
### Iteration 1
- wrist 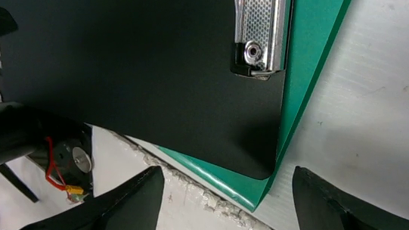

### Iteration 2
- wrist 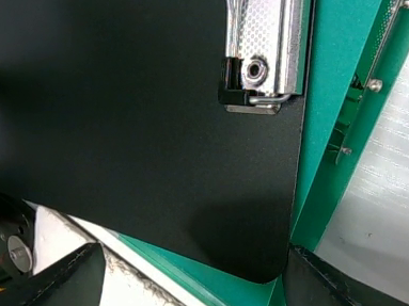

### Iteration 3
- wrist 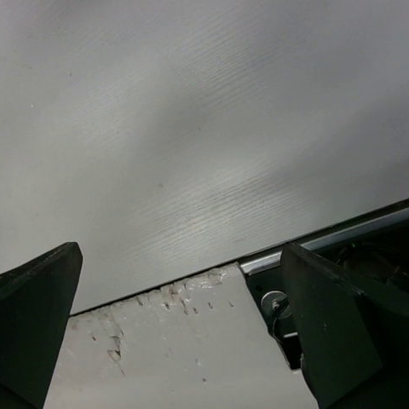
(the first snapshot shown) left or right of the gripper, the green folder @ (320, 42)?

Right.

